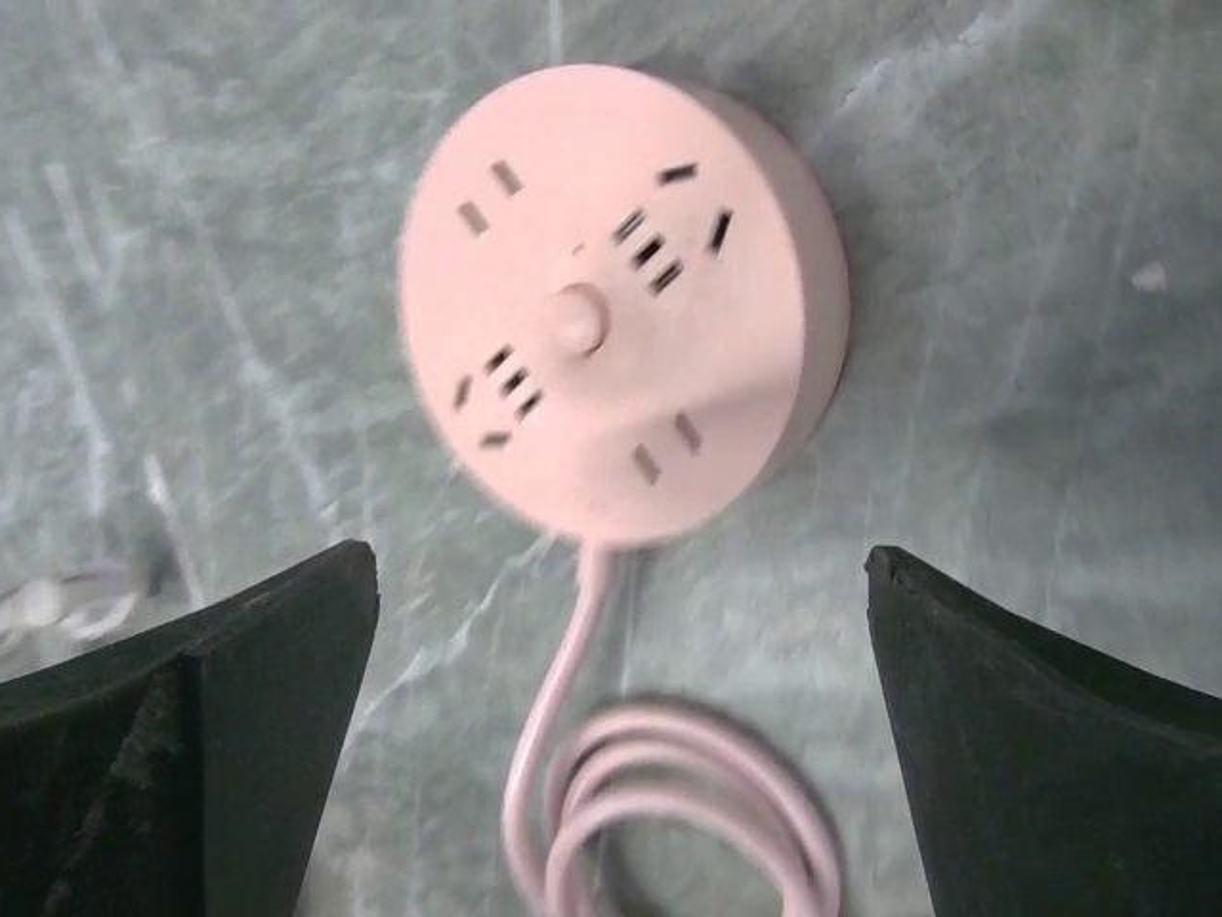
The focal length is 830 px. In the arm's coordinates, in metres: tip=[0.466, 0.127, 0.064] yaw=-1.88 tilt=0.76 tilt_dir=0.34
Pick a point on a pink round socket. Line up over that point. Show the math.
Pink round socket: pixel (627, 277)
Where the gripper would land: (694, 509)
Gap right in the picture ~ -0.015 m
Gap up in the picture ~ 0.047 m
Picture right, in the arm's axes = (cos(yaw), sin(yaw)) = (cos(-1.88), sin(-1.88)) = (-0.304, -0.953)
Picture up, in the arm's axes = (-sin(yaw), cos(yaw)) = (0.953, -0.304)
Move = gap right * picture right + gap up * picture up = -0.015 * (-0.304, -0.953) + 0.047 * (0.953, -0.304) = (0.049, 0.000) m
Target = tip + move = (0.466, 0.127) + (0.049, 0.000) = (0.515, 0.127) m
Length of the move = sqrt(0.049**2 + 0.000**2) = 0.049 m
Already lined up (within 0.02 m)? 0.049 >= 0.02, so no
